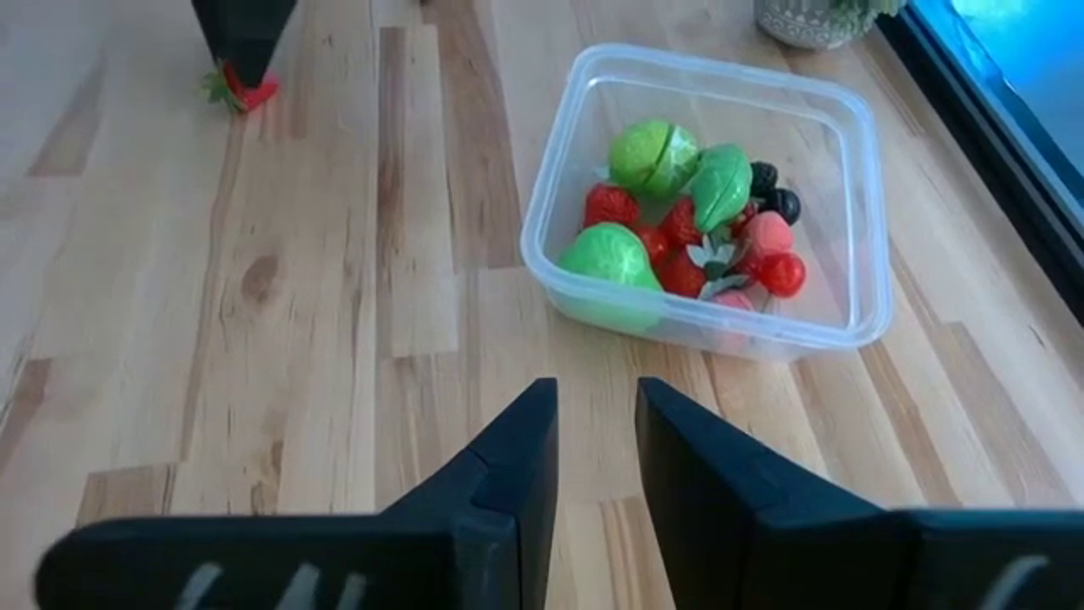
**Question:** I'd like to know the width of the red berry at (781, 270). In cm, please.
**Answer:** Roughly 2.6 centimetres

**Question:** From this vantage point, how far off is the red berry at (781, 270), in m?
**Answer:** Roughly 0.305 metres

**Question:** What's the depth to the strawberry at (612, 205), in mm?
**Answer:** Roughly 316 millimetres

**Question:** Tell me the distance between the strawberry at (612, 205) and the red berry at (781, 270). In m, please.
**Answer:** Roughly 0.101 metres

